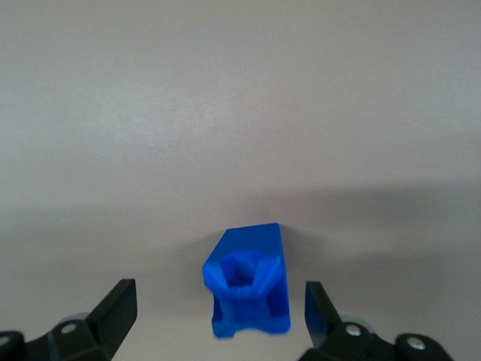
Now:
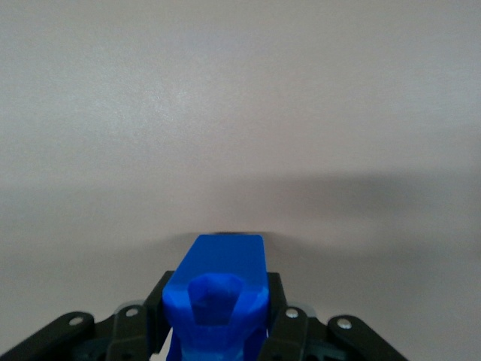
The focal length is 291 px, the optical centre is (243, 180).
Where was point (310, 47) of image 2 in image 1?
[324, 63]
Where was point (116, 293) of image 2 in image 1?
[152, 290]
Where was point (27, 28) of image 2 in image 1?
[78, 58]
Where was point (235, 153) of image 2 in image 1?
[259, 161]
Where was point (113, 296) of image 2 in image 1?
[150, 293]
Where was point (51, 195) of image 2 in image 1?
[96, 201]
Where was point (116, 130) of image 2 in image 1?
[152, 142]
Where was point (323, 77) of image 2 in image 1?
[337, 90]
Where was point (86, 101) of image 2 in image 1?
[127, 118]
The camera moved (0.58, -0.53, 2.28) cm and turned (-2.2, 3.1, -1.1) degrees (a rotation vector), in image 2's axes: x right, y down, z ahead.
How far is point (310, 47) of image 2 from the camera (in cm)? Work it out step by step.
In image 1: (324, 63)
Lens distortion: small
Corrected for the turn = (324, 63) rotated by (2.2, -3.1, 1.1) degrees = (311, 53)
Parallax in y = 53 - 47 = 6 px, too small to triangulate
Estimated depth ≈ 20.0 cm
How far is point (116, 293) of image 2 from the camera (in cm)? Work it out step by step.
In image 1: (152, 290)
Lens distortion: small
Corrected for the turn = (152, 290) rotated by (2.2, -3.1, 1.1) degrees = (134, 277)
Parallax in x = 134 - 116 = 18 px
Pixels from centre = 134 - 243 = -109 px
Depth = (focal length · move right - pixels from centre · move ahead) / parallax = (291 · 0.58 - (-109) · 2.28) / 18 = (168.78 - (-248.52)) / 18 = 417.3 / 18 = 23.2 cm
